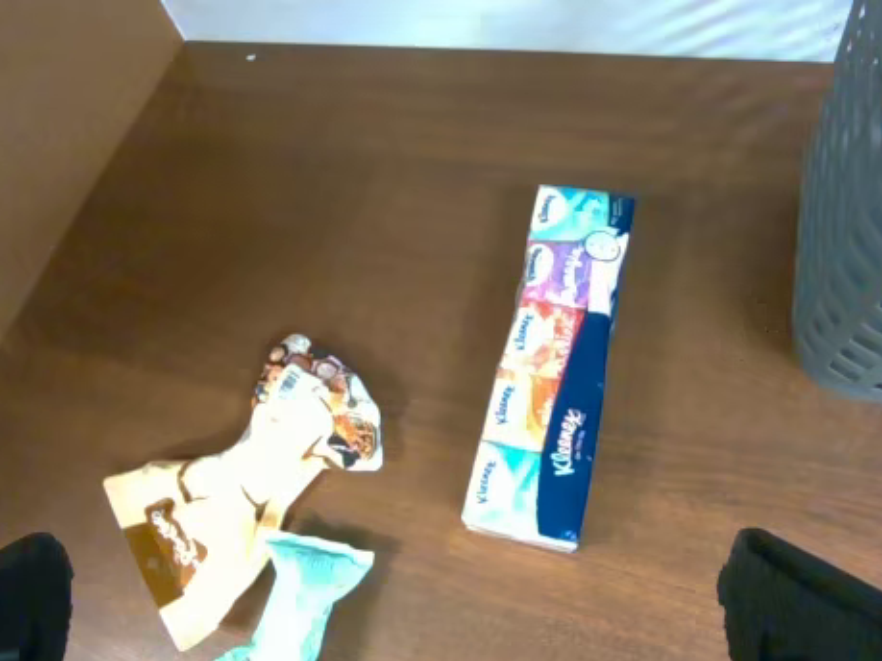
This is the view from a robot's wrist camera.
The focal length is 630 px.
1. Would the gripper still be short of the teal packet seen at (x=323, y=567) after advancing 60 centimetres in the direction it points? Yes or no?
No
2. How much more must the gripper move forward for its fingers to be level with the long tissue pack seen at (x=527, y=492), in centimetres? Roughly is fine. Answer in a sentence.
To be level with the long tissue pack seen at (x=527, y=492), the gripper must still advance 24 centimetres.
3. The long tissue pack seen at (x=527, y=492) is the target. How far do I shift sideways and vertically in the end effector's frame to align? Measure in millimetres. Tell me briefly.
You'd move 67 millimetres right and 183 millimetres down.
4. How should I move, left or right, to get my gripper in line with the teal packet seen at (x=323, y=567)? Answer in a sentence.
The teal packet seen at (x=323, y=567) is positioned to the gripper's left.
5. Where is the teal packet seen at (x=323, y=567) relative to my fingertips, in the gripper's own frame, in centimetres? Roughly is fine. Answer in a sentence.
Move the gripper 7 centimetres left, 25 centimetres down and 25 centimetres forward.
